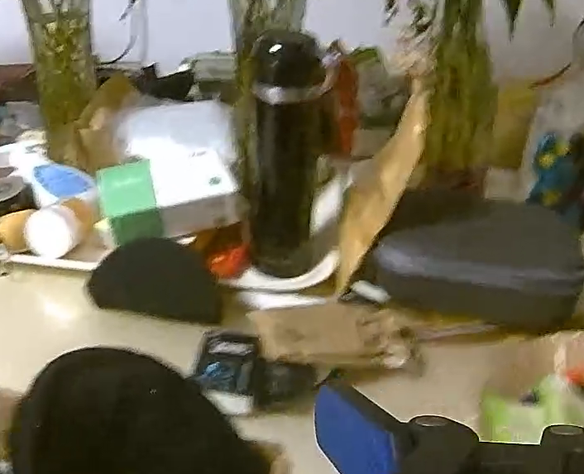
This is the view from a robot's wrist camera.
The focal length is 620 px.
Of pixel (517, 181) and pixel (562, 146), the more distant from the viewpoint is pixel (517, 181).
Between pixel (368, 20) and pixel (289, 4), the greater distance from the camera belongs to pixel (368, 20).
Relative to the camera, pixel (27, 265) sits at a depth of 24.5 inches.
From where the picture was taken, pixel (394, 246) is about 21.9 inches away.
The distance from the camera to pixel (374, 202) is 24.0 inches.
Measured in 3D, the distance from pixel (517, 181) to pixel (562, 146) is 5.8 inches.
